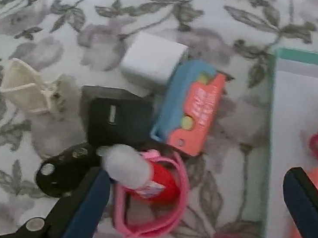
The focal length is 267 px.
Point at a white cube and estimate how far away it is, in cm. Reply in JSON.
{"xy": [152, 60], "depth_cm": 20.9}
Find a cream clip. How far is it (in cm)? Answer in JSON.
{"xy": [31, 86], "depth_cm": 17.3}
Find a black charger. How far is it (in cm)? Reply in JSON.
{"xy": [114, 118], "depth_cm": 16.3}
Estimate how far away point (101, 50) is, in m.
0.244
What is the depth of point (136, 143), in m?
0.174
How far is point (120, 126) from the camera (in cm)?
16.6
